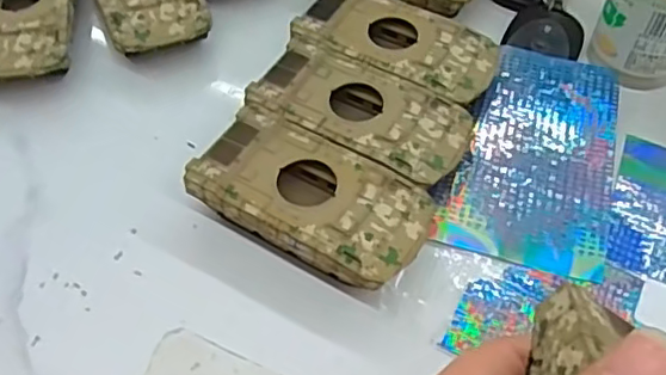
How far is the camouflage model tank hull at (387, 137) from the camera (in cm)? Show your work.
Edge pixels: (271, 69), (463, 156)
Physical size: about 9.7 cm
Apparent size = sqrt((463 - 271)^2 + (156 - 69)^2) = 211 px
Focal length: about 700 px
Depth = focal length * physical size / apparent size = 700 * 9.7 / 211 = 32.2 cm
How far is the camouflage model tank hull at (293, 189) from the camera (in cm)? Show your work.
Edge pixels: (211, 145), (416, 257)
Physical size: about 9.8 cm
Apparent size = sqrt((416 - 211)^2 + (257 - 145)^2) = 234 px
Depth = focal length * physical size / apparent size = 700 * 9.8 / 234 = 29.3 cm
